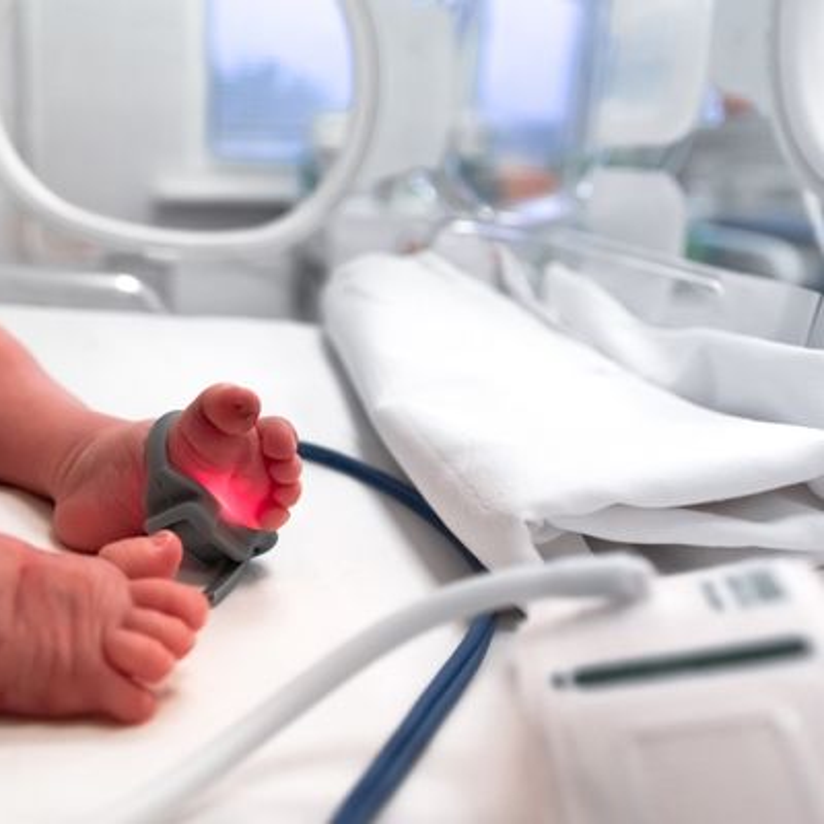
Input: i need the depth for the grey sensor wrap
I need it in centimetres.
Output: The camera is 33.7 cm from the grey sensor wrap.
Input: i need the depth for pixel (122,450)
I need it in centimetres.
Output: The camera is 36.0 cm from pixel (122,450).
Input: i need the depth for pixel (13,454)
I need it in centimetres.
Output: The camera is 39.6 cm from pixel (13,454).
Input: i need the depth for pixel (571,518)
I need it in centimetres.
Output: The camera is 32.3 cm from pixel (571,518).
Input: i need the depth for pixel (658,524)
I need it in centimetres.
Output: The camera is 32.6 cm from pixel (658,524).
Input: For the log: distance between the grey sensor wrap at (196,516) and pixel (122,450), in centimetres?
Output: roughly 3.1 cm
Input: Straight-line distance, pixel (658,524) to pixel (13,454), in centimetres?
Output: That's roughly 15.3 cm.
